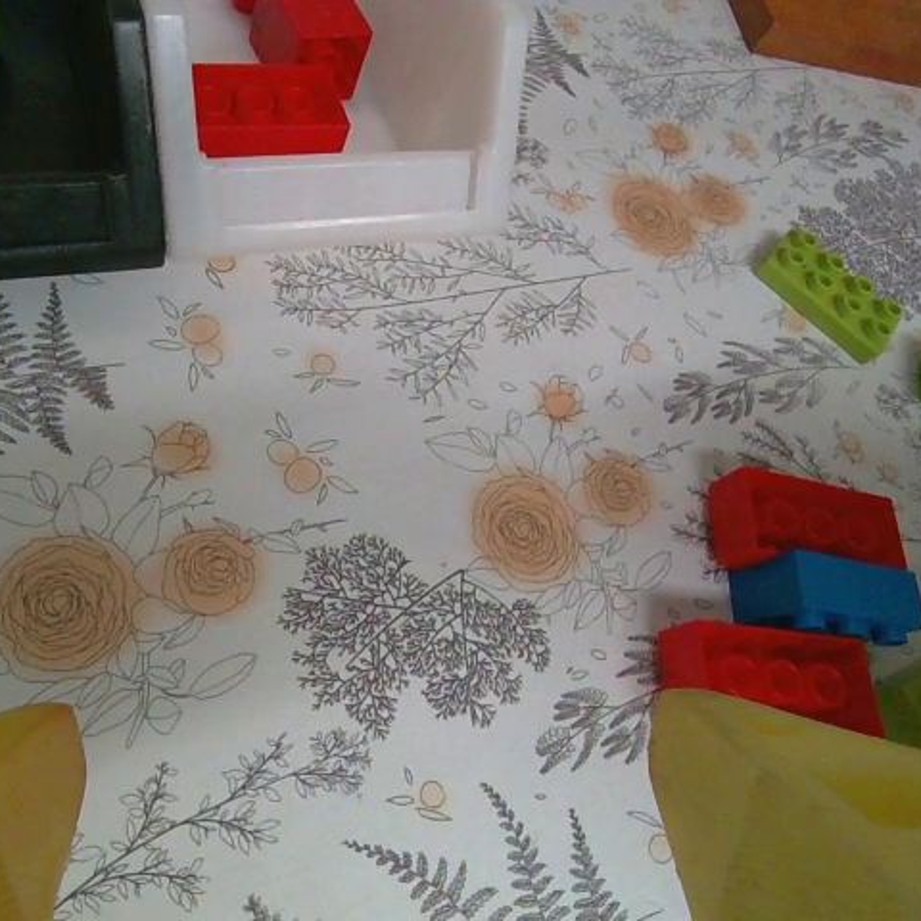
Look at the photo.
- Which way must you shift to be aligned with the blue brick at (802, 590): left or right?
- Right.
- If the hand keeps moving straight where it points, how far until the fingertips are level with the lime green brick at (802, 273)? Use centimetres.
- 26.6 cm.
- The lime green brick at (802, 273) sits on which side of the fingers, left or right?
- Right.
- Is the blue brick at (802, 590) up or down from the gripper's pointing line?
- Down.
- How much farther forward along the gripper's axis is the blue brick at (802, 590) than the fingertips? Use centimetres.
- 12.4 cm.
